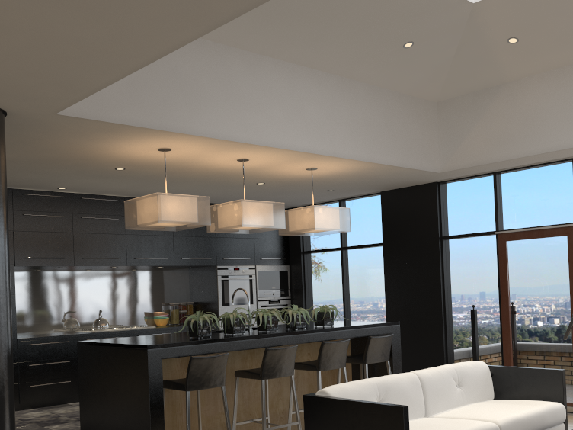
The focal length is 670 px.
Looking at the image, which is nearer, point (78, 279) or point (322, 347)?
point (322, 347)

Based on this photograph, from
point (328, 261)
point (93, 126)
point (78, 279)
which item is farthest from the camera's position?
point (328, 261)

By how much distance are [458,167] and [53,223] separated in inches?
186

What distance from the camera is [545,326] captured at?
24.4 ft

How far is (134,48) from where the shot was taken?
3617 millimetres

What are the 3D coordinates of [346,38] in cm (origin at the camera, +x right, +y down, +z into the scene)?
(53, -158, 629)

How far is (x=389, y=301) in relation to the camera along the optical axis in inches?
354

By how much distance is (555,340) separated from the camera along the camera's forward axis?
735cm

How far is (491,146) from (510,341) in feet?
7.29

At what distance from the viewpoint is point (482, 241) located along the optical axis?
26.8ft

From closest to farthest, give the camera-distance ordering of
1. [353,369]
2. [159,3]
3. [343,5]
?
[159,3] → [343,5] → [353,369]

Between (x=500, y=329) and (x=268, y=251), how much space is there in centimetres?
365

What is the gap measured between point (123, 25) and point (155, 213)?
247 cm

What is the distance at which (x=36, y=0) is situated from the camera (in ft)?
9.85

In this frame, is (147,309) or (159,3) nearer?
(159,3)

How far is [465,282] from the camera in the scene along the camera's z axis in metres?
8.29

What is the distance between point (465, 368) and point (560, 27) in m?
3.28

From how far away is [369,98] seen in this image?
23.6 ft

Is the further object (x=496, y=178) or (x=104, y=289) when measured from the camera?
(x=104, y=289)

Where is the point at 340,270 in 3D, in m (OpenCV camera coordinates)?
(0.79, 0.81, 9.78)

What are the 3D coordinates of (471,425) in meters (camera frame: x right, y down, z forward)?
(1.19, 1.36, 4.27)

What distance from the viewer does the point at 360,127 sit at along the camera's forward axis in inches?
277

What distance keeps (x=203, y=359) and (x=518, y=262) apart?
4197 millimetres
